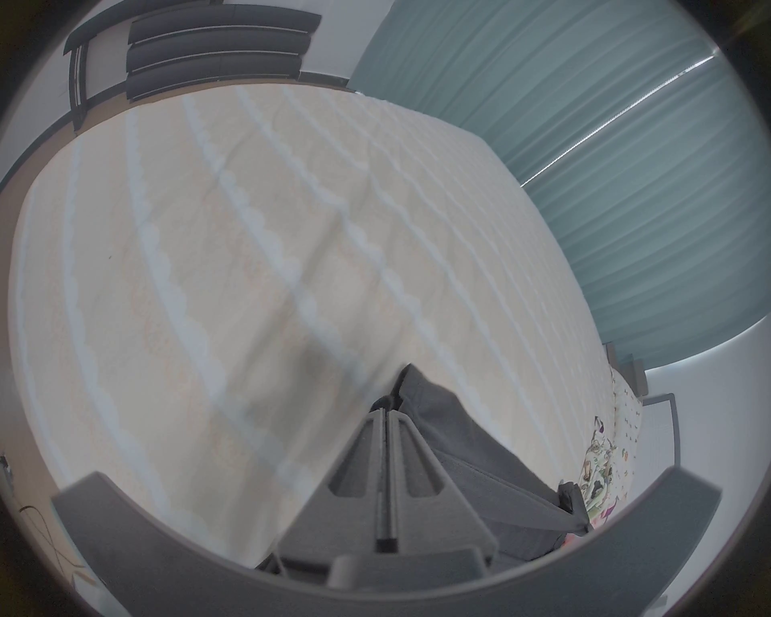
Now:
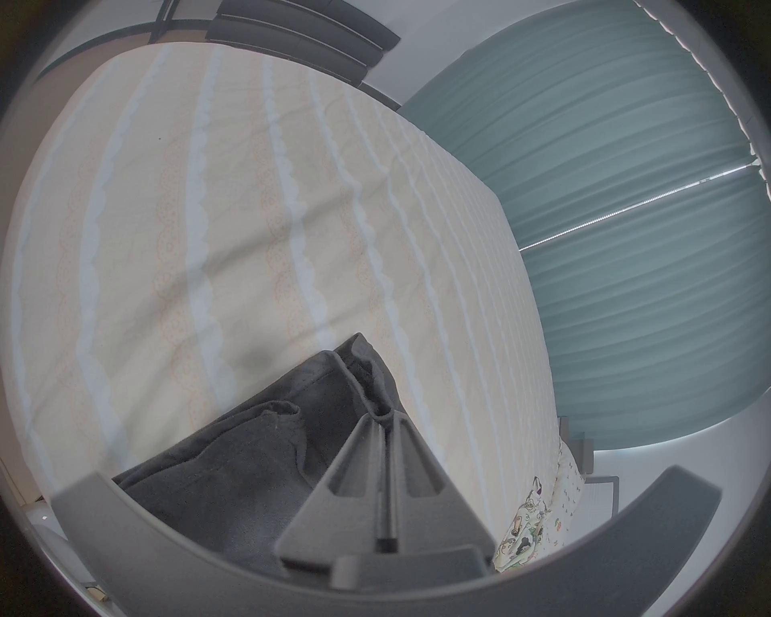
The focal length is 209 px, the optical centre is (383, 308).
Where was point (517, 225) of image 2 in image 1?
[512, 160]
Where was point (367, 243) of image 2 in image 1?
[379, 267]
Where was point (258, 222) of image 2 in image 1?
[258, 306]
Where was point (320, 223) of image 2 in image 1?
[322, 271]
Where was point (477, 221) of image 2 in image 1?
[475, 178]
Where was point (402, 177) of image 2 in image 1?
[385, 165]
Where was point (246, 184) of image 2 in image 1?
[224, 265]
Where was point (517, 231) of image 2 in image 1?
[514, 167]
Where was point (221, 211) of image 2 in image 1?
[213, 313]
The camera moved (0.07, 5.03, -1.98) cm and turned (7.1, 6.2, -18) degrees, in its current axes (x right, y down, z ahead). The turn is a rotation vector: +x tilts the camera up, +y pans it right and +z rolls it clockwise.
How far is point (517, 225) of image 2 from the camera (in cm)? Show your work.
In image 1: (512, 160)
Lens distortion: too large to triangulate
Estimated depth ≈ 118.9 cm
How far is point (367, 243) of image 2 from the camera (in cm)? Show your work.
In image 1: (379, 267)
Lens distortion: small
Without the rotation = (379, 267) rotated by (-7.1, -6.2, 18) degrees = (366, 290)
Shift in y = 290 - 243 = 47 px
Pixels from centre = 290 - 308 = -18 px
Depth = (focal length × move down - pixels from centre × move ahead) / shift = (209 × 5.03 - (-18) × (-1.98)) / 47 = (1051.27 - 35.64) / 47 = 1015.63 / 47 = 21.6 cm
